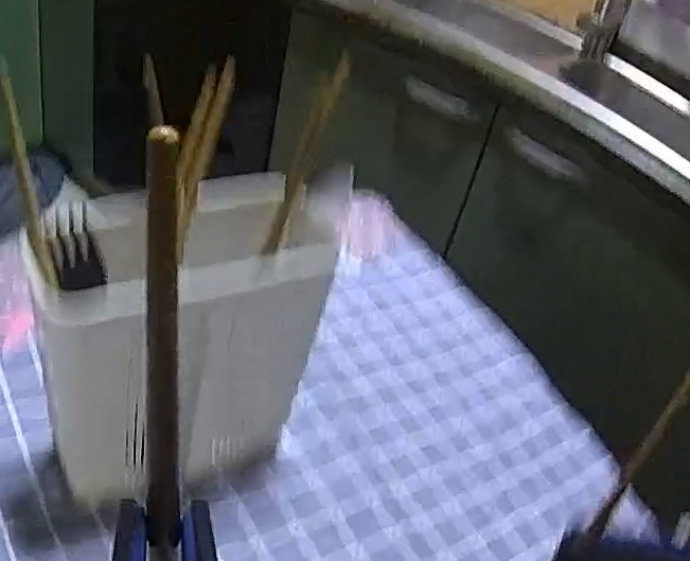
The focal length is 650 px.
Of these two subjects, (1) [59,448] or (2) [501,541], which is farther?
(2) [501,541]

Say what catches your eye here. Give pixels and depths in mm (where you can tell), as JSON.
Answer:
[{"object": "sink", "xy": [653, 90], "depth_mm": 1147}, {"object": "dark brown chopstick", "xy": [162, 326]}]

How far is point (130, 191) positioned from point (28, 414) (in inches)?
54.54

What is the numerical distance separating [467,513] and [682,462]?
2.143 feet

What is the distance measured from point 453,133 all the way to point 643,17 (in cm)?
64.9

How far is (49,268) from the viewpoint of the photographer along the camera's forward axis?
0.28m

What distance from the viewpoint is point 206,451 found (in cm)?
36.5

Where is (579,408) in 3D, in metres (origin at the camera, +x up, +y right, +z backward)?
(-0.188, 0.384, -0.988)

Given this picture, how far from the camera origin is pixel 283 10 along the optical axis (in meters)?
1.09

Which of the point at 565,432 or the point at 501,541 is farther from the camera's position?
the point at 565,432

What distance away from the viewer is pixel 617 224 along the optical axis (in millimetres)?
852

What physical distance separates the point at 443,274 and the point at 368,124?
1.754ft

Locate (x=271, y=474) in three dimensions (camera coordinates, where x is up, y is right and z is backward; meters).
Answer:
(-0.120, -0.043, -0.391)

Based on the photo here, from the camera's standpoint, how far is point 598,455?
0.48m

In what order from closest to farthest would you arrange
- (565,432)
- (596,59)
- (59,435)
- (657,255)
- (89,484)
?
(59,435), (89,484), (565,432), (657,255), (596,59)

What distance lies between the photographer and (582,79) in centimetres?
101.5

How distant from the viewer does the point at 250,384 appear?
34.3cm

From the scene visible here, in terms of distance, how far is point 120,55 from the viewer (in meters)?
1.44
